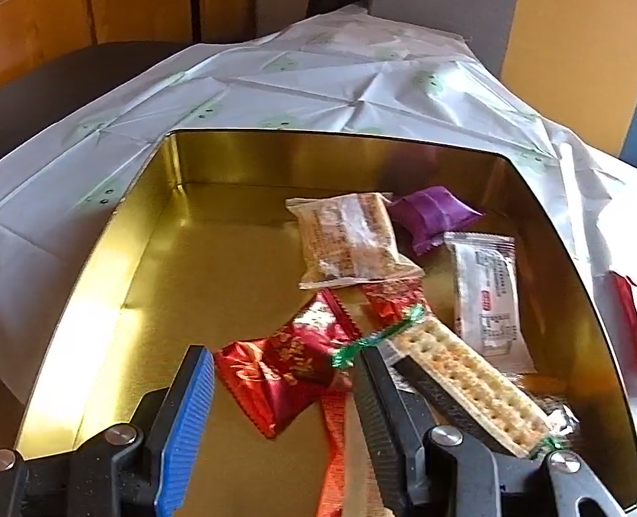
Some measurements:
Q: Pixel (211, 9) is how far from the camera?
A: 107.3 centimetres
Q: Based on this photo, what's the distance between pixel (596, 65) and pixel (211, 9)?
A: 109.8 centimetres
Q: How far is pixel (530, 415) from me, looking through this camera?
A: 14.5 centimetres
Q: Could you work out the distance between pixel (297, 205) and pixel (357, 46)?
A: 47.5 centimetres
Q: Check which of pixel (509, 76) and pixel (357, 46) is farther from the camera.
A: pixel (509, 76)
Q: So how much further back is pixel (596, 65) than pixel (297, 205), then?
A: 47.0 centimetres
